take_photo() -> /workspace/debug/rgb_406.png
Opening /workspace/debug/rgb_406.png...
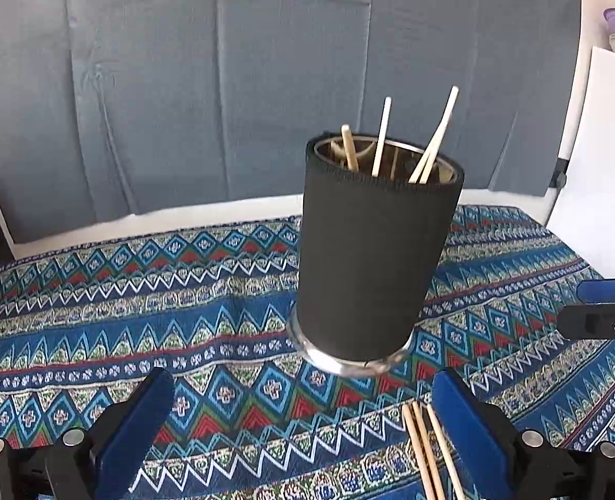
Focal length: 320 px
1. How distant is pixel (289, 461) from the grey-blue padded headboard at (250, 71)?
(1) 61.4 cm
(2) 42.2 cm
(2) 42.2 cm
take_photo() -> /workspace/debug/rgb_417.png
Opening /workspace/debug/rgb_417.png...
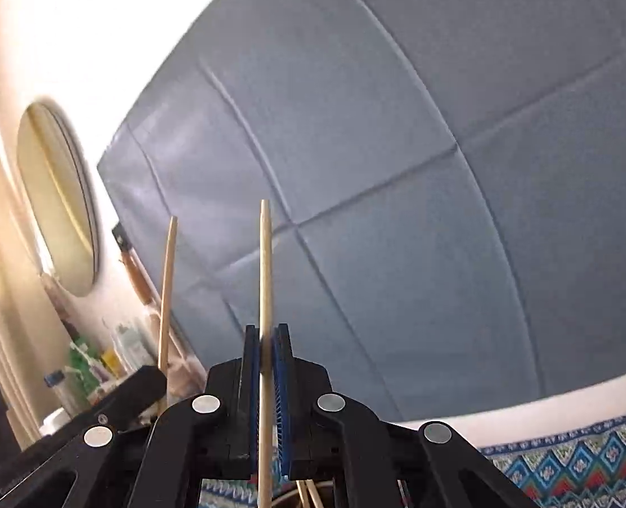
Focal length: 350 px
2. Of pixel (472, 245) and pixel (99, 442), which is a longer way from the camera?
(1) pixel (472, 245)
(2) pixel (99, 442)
(1) pixel (472, 245)
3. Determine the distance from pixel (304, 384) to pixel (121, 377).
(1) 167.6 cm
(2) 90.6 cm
(2) 90.6 cm
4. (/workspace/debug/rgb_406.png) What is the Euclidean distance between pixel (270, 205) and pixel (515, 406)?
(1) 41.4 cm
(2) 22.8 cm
(1) 41.4 cm
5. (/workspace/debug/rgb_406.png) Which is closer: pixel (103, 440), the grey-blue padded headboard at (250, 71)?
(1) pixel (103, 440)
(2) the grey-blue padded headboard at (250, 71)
(1) pixel (103, 440)
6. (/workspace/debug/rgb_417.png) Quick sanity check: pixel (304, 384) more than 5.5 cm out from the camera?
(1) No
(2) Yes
(2) Yes
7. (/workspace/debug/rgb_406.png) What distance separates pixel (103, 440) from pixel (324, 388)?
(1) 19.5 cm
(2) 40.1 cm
(1) 19.5 cm
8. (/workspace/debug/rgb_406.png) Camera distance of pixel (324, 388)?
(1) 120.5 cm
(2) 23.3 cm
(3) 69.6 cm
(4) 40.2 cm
(2) 23.3 cm
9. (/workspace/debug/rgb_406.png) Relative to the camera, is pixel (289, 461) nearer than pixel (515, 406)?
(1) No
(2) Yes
(2) Yes
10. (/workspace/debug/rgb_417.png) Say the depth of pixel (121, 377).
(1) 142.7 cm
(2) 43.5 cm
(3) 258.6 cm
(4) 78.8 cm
(4) 78.8 cm
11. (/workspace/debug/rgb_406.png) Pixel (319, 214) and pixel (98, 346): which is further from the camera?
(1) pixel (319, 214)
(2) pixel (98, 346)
(2) pixel (98, 346)
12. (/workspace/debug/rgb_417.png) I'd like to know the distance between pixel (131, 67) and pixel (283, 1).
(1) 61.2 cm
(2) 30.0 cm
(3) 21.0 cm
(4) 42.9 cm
(2) 30.0 cm
